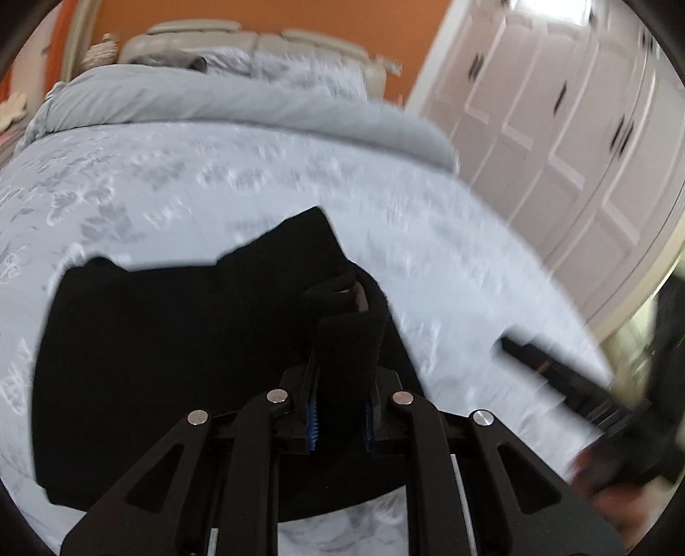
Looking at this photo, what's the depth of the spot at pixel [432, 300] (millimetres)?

349 millimetres

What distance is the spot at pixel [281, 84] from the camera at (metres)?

0.920 metres

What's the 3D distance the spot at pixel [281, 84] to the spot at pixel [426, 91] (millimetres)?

1581 millimetres

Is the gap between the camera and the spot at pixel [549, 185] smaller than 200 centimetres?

Yes

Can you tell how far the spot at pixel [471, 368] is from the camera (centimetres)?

28.3 centimetres

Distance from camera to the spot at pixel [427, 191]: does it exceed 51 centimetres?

Yes

